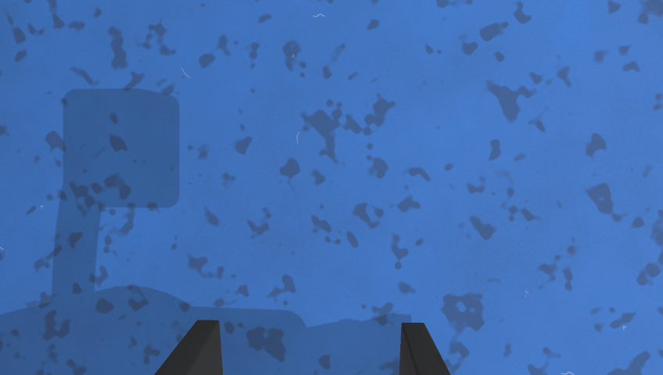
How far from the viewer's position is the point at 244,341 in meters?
0.142

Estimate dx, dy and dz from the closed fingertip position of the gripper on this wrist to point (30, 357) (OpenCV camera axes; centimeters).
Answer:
(-11.9, 1.1, 1.7)

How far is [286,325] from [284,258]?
0.026m

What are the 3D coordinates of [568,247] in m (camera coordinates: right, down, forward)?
(0.088, 0.022, 0.131)

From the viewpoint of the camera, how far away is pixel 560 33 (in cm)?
13.1

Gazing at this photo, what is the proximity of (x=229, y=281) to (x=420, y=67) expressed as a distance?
0.112 meters

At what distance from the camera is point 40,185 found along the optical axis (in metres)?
0.148

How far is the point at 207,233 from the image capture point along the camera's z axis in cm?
14.2

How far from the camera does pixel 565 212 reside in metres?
0.131

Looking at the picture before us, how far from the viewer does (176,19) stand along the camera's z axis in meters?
0.143

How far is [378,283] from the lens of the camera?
0.137m

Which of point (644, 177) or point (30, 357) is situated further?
point (30, 357)

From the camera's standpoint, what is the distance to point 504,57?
0.435ft

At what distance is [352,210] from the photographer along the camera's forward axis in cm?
13.8

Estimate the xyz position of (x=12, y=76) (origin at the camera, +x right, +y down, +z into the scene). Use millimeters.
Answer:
(-134, -46, 149)

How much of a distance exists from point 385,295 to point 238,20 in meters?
0.123

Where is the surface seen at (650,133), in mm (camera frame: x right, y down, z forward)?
(116, -20, 129)

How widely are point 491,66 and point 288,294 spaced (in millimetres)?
117

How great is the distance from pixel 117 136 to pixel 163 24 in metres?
0.049

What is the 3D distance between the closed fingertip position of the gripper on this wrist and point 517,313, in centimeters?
7.9

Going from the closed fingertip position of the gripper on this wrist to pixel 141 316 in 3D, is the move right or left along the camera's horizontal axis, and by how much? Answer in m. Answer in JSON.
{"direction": "left", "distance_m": 0.070}

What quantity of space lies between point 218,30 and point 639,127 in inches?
6.42
